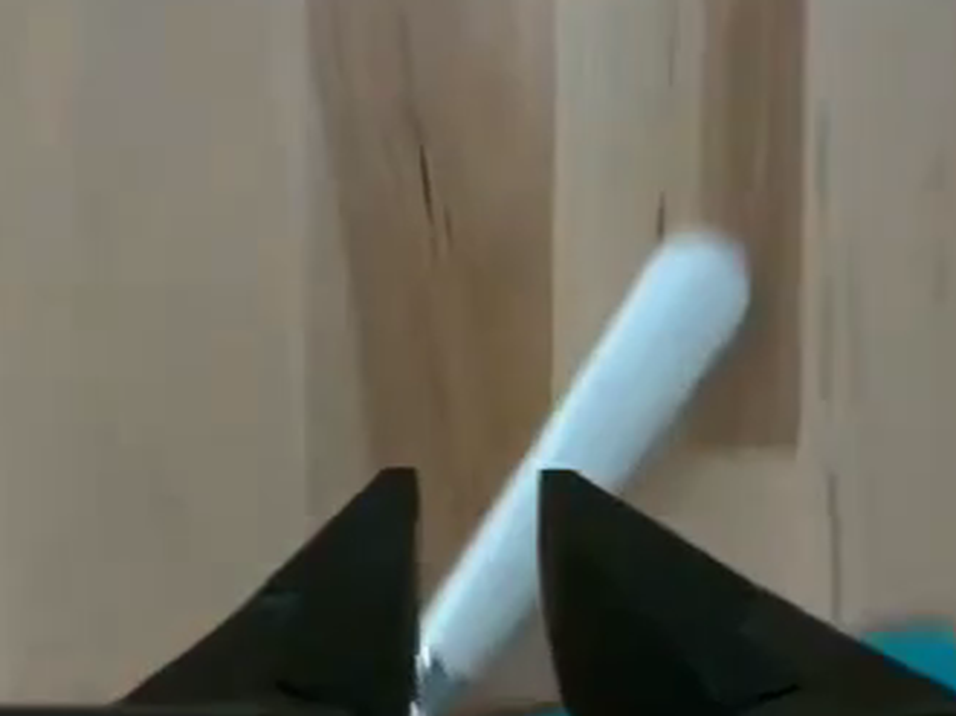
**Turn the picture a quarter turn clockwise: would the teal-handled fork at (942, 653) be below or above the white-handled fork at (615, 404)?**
Below

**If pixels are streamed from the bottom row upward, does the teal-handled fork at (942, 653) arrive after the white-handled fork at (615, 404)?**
No

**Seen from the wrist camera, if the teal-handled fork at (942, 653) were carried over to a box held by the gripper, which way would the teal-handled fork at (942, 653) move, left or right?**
Left

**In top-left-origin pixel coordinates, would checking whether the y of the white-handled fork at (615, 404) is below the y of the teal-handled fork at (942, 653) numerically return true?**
Yes

